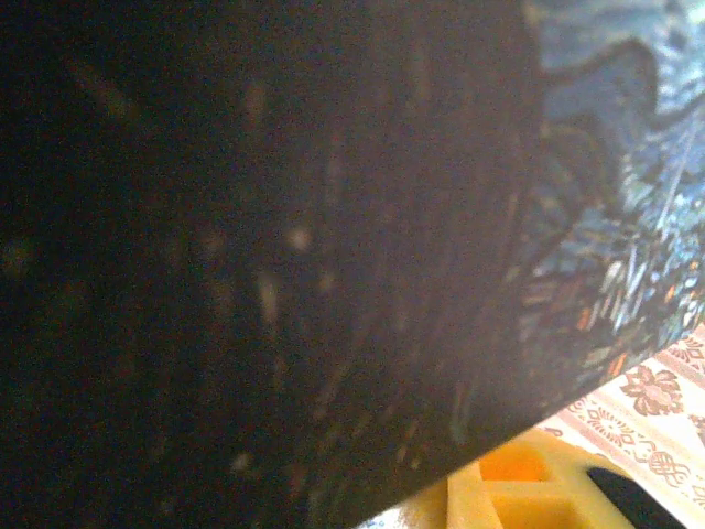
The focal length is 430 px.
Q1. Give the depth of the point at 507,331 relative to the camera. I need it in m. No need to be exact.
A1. Approximately 0.05 m.

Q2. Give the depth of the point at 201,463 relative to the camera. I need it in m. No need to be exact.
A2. Approximately 0.04 m.

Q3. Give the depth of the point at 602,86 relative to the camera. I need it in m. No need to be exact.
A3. Approximately 0.05 m.

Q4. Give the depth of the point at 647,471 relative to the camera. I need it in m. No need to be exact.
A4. Approximately 0.55 m.

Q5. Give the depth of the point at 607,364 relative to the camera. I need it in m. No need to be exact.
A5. Approximately 0.07 m.

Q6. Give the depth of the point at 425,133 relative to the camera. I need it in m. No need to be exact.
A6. Approximately 0.04 m.

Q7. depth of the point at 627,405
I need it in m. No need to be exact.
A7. 0.57 m from the camera.

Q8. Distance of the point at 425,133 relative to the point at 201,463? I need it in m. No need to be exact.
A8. I get 0.04 m.

